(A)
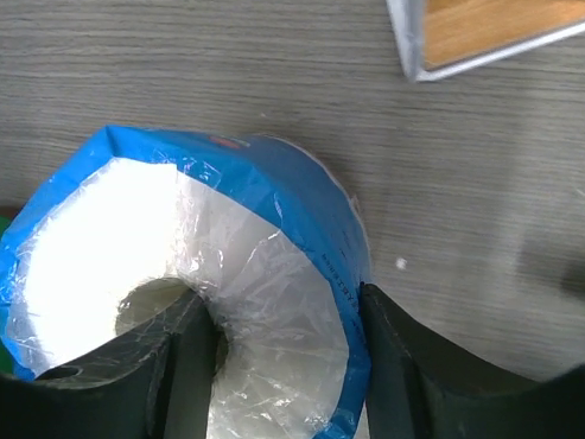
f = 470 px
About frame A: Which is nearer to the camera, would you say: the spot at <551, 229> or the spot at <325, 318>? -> the spot at <325, 318>
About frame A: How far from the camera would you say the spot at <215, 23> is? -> approximately 22.2 cm
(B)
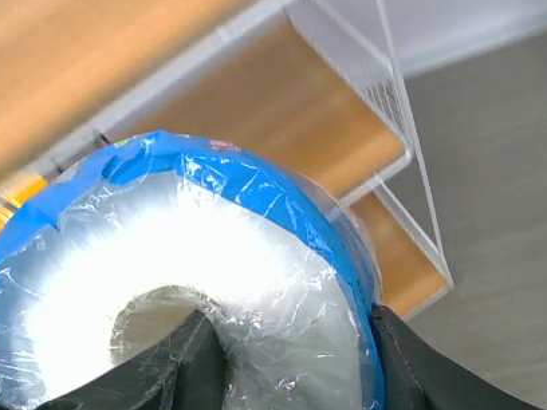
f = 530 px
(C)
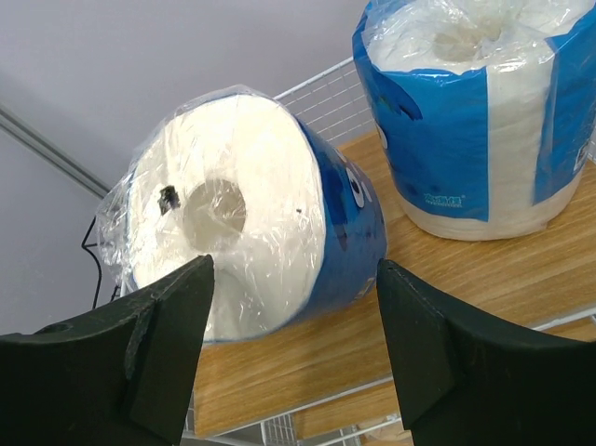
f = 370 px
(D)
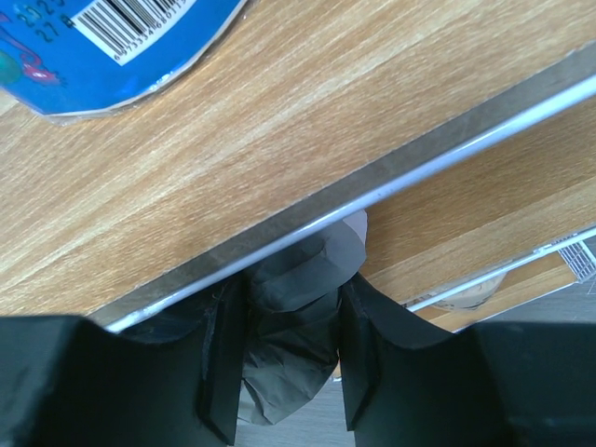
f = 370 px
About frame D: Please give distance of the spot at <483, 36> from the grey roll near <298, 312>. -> approximately 8.9 cm
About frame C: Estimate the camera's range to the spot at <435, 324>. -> approximately 8.5 cm
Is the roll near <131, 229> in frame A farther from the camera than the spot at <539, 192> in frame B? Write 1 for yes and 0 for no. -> 0
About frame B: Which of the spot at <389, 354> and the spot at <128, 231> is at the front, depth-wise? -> the spot at <389, 354>
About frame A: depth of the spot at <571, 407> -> approximately 3.8 cm
